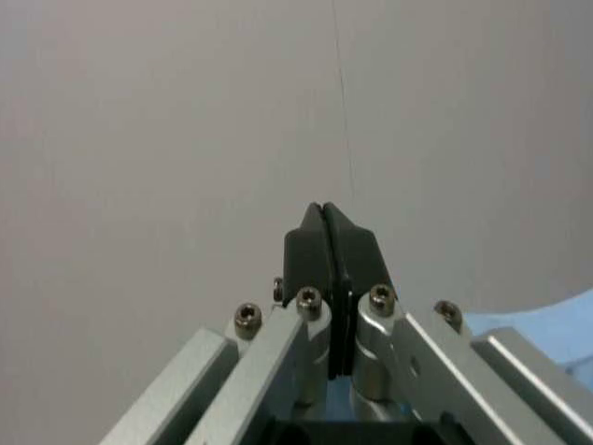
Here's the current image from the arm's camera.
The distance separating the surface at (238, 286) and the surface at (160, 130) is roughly 26.2 cm.
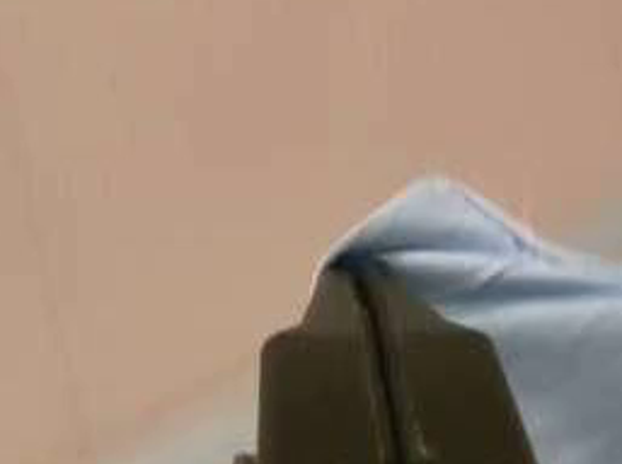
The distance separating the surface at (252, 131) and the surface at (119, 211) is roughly 9.4 cm.
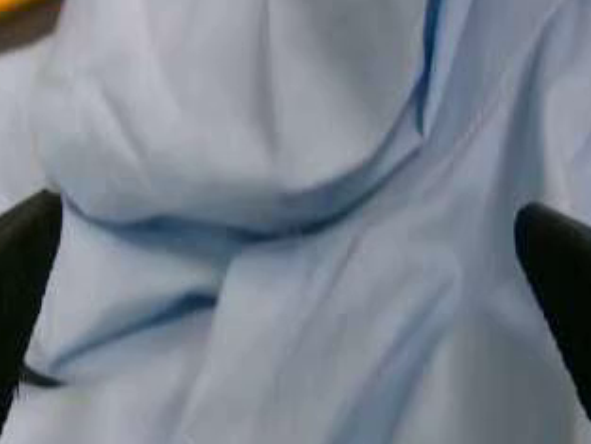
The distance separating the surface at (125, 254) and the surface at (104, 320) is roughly 1.9 cm.
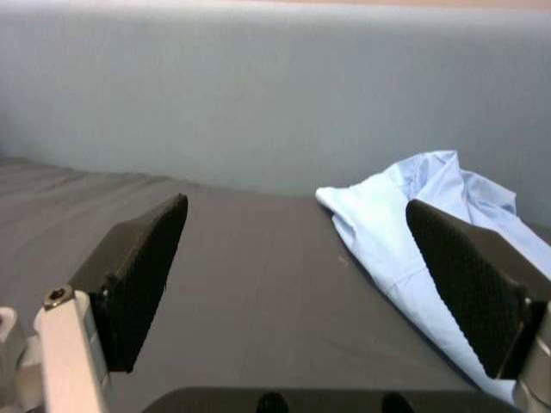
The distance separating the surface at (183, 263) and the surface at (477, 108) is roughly 68.1 cm.
